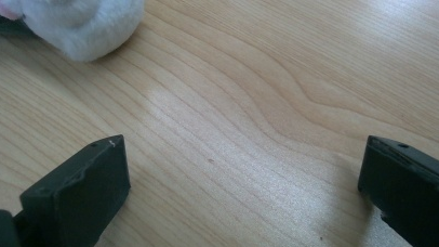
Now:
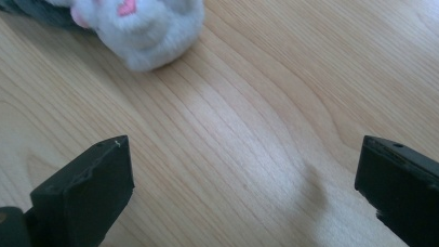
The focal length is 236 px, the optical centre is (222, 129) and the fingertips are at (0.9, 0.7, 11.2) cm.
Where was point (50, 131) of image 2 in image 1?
out of view
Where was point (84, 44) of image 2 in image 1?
[24, 49]
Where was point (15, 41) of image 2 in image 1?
out of view
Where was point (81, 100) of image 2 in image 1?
[20, 102]
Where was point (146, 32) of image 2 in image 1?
[70, 3]
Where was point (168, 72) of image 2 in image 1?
[116, 61]
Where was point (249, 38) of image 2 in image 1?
[198, 19]
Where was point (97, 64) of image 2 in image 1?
[39, 65]
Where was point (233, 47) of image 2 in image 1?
[182, 29]
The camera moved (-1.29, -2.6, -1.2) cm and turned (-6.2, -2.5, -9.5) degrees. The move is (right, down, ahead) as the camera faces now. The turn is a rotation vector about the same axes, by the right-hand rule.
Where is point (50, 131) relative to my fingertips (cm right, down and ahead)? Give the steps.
Same point in image 1: out of view, so can't triangulate
Depth: about 12.3 cm
Right of the camera = (x - centre x) * depth / focal length = (50 - 222) * 12.3 / 236 = -9.0 cm
Down from the camera = (y - centre y) * depth / focal length = (131 - 129) * 12.3 / 236 = 0.1 cm
From the fingertips = (right, down, depth) - fingertips = (-9.0, 0.1, 12.3) - (0.9, 0.7, 11.2) = (-9.9, -0.6, 1.1) cm
Would the fingertips close on that exact spot? no
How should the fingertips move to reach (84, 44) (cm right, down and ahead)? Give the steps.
Same point in image 1: (24, 49)
Lens distortion: small
Corrected for the turn = (24, 49) rotated by (6.2, 2.5, 9.5) degrees = (50, -9)
Shift in y = -9 - 44 = -53 px
Pixels from centre = -9 - 129 = -138 px
Depth = (focal length * move down - pixels from centre * move ahead) / shift = (236 * (-2.6) - (-138) * (-1.2)) / (-53) = (-613.6 - 165.6) / (-53) = -779.2 / (-53) = 14.7 cm
Right of the camera = (x - centre x) * depth / focal length = (84 - 222) * 14.7 / 236 = -8.6 cm
Down from the camera = (y - centre y) * depth / focal length = (44 - 129) * 14.7 / 236 = -5.3 cm
From the fingertips = (right, down, depth) - fingertips = (-8.6, -5.3, 14.7) - (0.9, 0.7, 11.2) = (-9.5, -6.0, 3.5) cm
Would the fingertips close on that exact spot? no
